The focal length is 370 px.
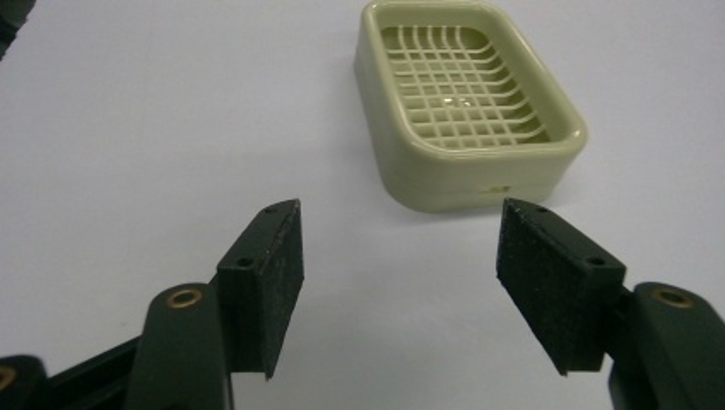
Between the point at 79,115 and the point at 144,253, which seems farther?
the point at 79,115

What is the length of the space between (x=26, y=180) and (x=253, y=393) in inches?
5.21

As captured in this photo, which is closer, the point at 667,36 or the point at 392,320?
the point at 392,320

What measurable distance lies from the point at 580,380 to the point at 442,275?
5.9 cm

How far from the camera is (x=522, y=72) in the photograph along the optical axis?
188 millimetres

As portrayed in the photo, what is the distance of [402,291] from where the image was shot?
143 millimetres

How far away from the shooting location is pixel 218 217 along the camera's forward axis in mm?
153

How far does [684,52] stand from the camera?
0.873ft

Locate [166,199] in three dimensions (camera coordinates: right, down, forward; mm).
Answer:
(-82, -3, 155)

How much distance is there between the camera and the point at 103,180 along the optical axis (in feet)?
0.518

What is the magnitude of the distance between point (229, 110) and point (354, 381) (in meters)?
0.142

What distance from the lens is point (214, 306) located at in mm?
62

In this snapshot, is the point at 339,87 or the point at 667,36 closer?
the point at 339,87

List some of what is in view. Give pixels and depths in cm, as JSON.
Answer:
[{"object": "soap dish", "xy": [465, 98], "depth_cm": 18.7}]

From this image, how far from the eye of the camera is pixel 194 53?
0.212 metres

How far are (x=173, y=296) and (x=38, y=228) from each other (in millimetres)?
120

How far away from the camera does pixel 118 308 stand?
5.07 inches

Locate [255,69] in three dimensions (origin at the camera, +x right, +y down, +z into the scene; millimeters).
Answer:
(-61, -77, 210)
